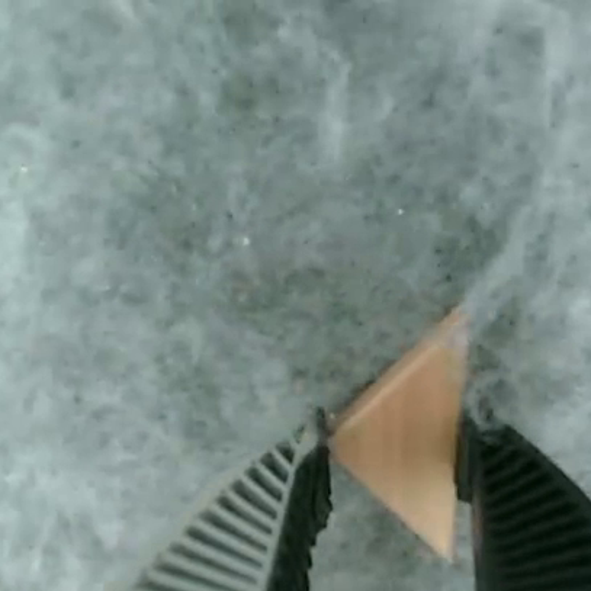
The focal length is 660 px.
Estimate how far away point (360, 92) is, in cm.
10.9
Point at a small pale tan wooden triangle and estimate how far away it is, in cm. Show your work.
Location: (410, 413)
Opposite edges: (333, 422), (457, 432)
Span in the image = sqrt((457 - 333)^2 + (432 - 422)^2) = 124 px
Actual span ≈ 2.2 cm
Depth = focal length * actual span / span in the image = 660 * 2.2 / 124 = 11.7 cm
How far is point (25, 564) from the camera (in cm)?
12.7
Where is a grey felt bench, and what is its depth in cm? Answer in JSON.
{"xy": [160, 190], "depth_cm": 11.3}
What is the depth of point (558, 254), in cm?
11.6
